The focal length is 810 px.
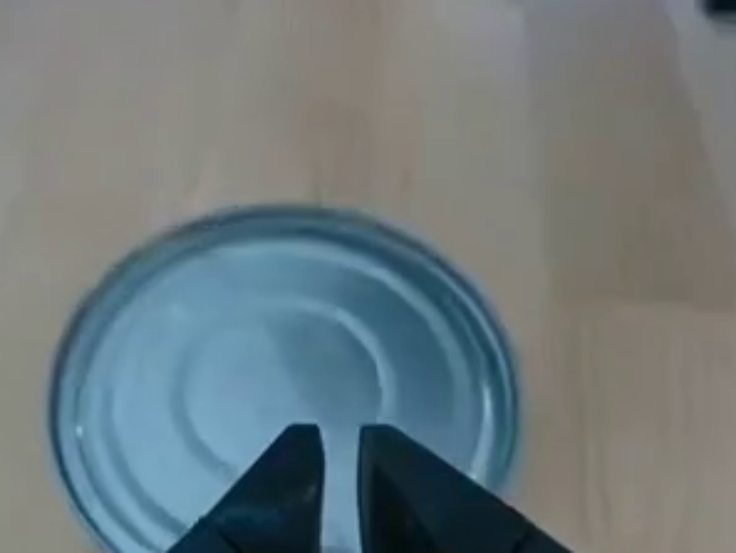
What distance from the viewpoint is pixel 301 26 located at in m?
0.265

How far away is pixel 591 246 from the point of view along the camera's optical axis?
21.4 centimetres

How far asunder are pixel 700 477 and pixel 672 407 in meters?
0.017

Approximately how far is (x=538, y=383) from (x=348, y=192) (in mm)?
72

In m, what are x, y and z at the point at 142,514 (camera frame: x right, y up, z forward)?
(-0.038, -0.040, 0.128)

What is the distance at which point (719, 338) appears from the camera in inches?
7.83

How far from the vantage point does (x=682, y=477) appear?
0.576 ft

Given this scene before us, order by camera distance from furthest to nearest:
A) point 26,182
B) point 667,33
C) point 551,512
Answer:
point 667,33, point 26,182, point 551,512

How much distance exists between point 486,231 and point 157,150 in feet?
0.307

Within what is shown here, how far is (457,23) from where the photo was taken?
271mm

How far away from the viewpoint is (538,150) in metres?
0.236

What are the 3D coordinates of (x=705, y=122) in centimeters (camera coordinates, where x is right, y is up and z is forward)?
(9.5, 4.3, 24.7)

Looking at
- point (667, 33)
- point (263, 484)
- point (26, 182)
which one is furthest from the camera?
point (667, 33)

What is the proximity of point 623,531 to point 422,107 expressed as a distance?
13.2cm

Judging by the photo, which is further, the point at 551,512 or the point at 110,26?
the point at 110,26

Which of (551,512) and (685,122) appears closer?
(551,512)

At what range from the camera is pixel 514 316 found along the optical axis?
19.8cm

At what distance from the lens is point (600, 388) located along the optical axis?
188 mm

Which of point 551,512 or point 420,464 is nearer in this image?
point 420,464

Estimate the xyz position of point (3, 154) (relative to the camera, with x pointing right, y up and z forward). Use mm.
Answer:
(-104, 35, 219)

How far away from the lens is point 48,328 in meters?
0.184

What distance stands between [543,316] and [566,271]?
1.6 centimetres

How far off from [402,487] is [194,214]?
0.140m
